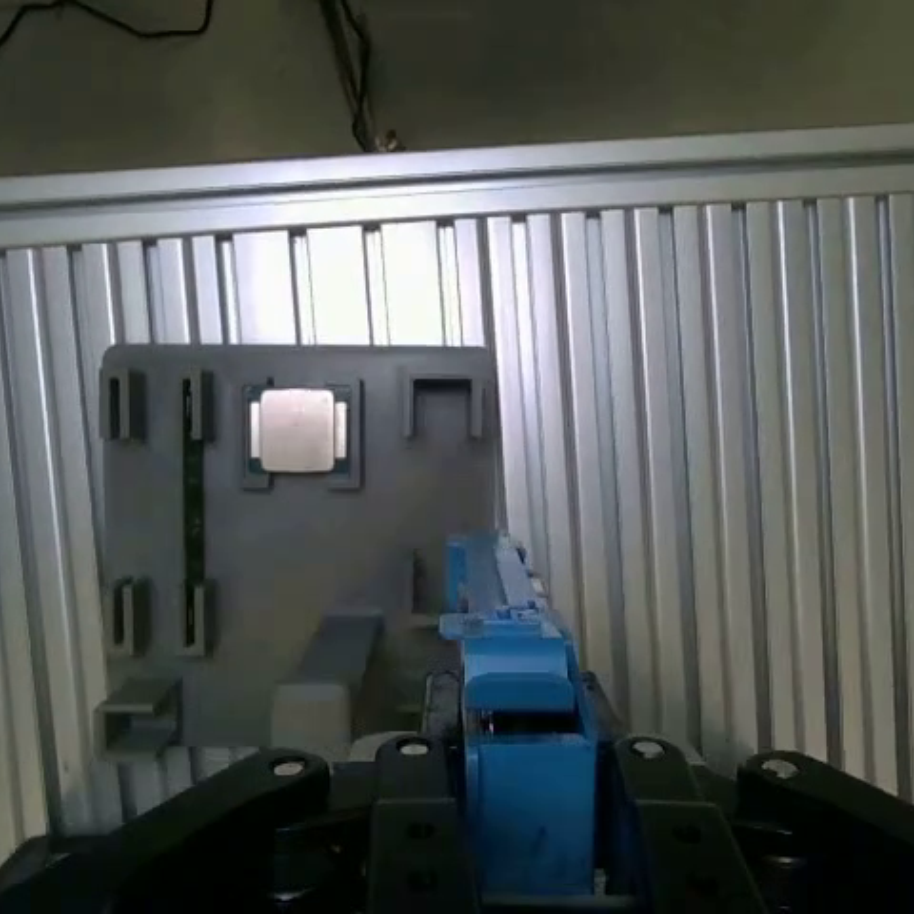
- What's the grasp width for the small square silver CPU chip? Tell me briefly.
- Around 4.2 cm, I'd say.
